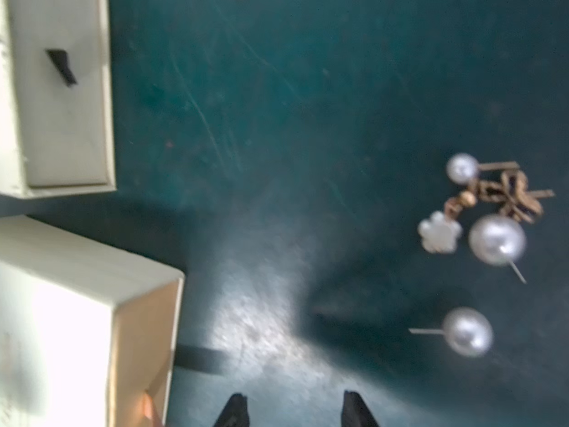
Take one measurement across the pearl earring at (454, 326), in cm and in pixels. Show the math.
Actual size ~ 1.2 cm
Edges: (447, 343), (463, 307)
Size in pixels = sqrt((463 - 447)**2 + (343 - 307)**2) = 39 px
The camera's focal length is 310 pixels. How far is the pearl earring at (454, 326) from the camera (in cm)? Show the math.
Distance from the camera = focal length * actual size / size in pixels = 310 * 1.2 / 39 = 9.5 cm
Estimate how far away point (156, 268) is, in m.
0.127
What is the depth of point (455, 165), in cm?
9.5
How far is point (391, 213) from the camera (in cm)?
10.5
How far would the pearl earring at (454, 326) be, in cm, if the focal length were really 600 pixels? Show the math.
Distance from the camera = focal length * actual size / size in pixels = 600 * 1.2 / 39 = 18.5 cm
